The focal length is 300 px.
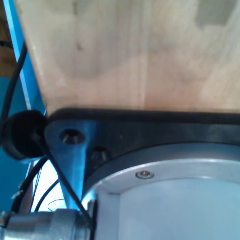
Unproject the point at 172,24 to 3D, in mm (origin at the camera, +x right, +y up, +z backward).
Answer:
(17, 31, -99)

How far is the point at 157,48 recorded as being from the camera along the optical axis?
106mm

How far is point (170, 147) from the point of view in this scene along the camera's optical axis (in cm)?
13.2

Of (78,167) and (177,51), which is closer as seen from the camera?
(177,51)

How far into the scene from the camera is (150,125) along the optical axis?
0.424 feet

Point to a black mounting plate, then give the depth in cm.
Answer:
[154, 130], 13.2 cm

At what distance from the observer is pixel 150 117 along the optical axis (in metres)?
0.130

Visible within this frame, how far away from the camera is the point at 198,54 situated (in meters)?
0.108

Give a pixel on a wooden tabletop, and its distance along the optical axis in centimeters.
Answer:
[154, 50], 10.7 centimeters

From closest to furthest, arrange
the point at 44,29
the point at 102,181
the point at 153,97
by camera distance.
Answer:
the point at 44,29
the point at 153,97
the point at 102,181

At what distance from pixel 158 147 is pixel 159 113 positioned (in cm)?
1.5

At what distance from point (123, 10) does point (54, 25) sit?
2.4cm

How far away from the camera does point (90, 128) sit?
0.435 feet

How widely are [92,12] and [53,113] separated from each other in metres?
0.053

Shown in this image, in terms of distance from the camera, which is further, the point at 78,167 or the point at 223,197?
the point at 78,167

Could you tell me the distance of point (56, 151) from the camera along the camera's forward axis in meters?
0.149

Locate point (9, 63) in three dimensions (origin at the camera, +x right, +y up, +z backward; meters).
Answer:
(-0.465, 0.236, -1.277)

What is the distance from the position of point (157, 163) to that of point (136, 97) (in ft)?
0.101

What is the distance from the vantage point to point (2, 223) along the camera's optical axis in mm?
151
